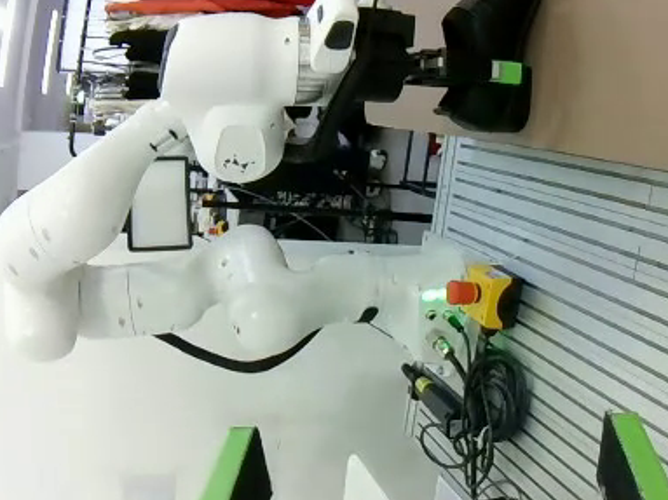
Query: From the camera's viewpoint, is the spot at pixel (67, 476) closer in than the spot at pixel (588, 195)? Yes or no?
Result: no
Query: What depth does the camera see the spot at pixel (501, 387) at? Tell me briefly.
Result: Its depth is about 91.3 cm.
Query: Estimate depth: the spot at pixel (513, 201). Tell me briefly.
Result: Roughly 93.1 cm.
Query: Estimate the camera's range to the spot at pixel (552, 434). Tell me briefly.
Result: About 82.9 cm.
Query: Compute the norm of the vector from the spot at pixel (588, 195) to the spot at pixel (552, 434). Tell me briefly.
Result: Best guess: 34.0 cm.
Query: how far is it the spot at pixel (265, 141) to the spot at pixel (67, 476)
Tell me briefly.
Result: Approximately 101.3 cm.
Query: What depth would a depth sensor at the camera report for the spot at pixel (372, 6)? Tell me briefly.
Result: Roughly 58.2 cm.
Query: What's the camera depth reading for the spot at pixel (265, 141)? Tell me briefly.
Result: It's 58.6 cm away.
